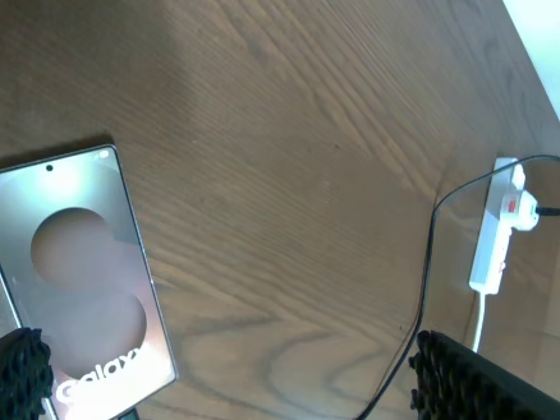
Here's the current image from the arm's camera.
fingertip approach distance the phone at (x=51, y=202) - 13.1 cm
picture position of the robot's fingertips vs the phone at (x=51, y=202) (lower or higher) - lower
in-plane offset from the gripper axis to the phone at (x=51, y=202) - 10.2 cm left / 2.4 cm down
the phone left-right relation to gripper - left
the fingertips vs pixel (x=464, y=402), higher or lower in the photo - higher
